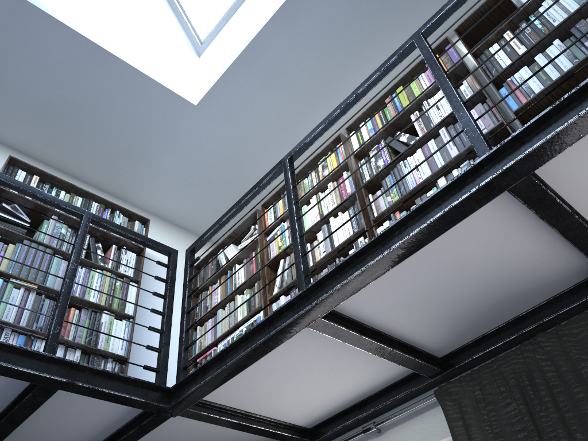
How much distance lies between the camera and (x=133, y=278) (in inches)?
134

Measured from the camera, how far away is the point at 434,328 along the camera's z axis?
7.10ft

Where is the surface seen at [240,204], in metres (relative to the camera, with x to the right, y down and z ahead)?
(-0.28, 0.02, 2.67)

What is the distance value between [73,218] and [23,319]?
0.80 metres

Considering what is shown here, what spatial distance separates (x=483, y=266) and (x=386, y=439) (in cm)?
112

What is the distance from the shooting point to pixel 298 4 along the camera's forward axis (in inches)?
126

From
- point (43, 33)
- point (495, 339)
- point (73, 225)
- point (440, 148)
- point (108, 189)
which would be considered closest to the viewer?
point (440, 148)

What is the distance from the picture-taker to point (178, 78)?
369cm

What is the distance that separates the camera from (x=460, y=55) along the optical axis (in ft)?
9.36

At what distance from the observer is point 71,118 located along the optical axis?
3613mm

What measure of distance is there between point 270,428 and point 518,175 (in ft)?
6.12

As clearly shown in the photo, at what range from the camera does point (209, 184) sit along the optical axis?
416 cm

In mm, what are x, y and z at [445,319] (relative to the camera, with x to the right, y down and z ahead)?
(631, 498, 2121)

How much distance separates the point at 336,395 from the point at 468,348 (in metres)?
0.69

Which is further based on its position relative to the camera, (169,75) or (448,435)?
(169,75)

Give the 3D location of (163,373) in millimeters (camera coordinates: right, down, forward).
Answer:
(-610, 809, 2375)

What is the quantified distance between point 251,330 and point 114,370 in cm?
135

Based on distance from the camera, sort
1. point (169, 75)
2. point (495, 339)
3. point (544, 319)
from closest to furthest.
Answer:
point (544, 319) < point (495, 339) < point (169, 75)

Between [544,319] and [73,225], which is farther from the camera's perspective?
[73,225]

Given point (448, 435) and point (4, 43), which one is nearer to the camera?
point (448, 435)

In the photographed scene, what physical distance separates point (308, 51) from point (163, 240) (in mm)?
1964

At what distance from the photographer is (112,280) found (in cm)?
329

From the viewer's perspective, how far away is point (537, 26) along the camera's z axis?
255 cm
